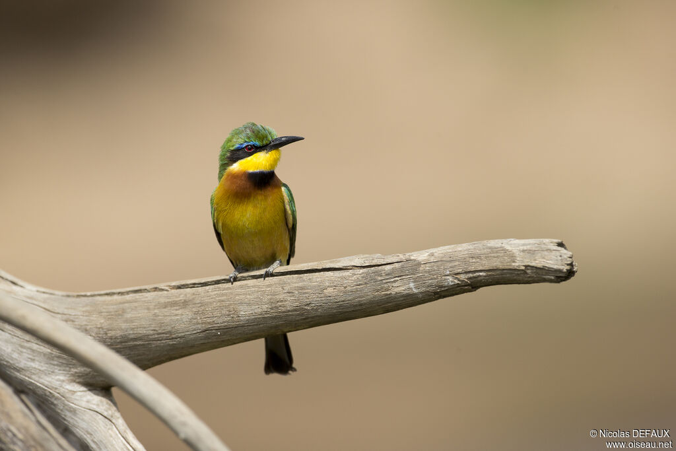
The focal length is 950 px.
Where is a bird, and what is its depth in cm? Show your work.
Pixel: (255, 216)
Edge pixels: (245, 124), (276, 372)
Size in the image = √((276 − 245)² + (372 − 124)²) = 250 px
True size ≈ 14.0 cm
Distance = focal length × true size ÷ size in the image = 950 × 14.0 ÷ 250 = 53.2 cm
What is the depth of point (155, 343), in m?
0.441
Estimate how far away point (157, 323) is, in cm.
44.1
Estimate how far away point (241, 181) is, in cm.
52.7
